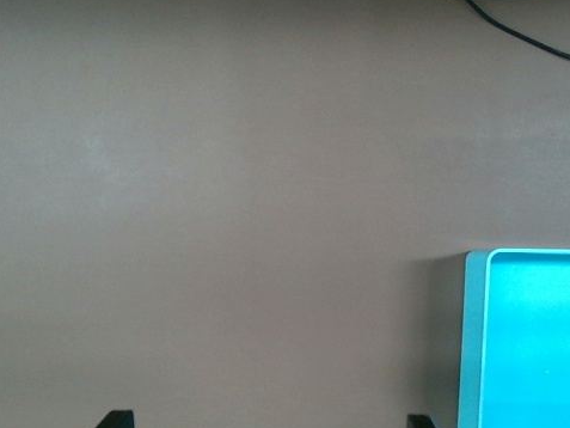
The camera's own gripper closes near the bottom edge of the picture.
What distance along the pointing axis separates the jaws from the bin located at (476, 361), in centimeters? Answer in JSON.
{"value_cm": 34.4}
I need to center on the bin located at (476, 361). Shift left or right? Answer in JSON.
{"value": "right"}
